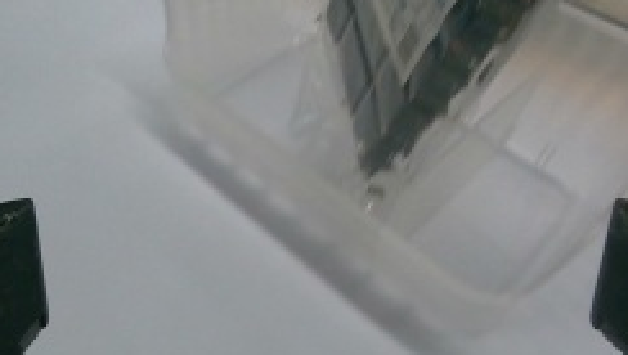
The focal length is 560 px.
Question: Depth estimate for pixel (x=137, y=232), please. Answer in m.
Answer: The depth is 0.290 meters.

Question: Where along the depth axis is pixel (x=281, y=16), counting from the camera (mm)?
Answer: Looks like 375 millimeters.

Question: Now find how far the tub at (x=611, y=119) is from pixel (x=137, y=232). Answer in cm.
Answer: Approximately 25.4 centimeters.

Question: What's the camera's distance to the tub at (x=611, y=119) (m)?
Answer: That's 0.301 meters.

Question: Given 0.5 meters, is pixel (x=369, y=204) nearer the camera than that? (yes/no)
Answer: yes

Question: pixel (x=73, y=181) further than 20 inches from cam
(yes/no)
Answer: no

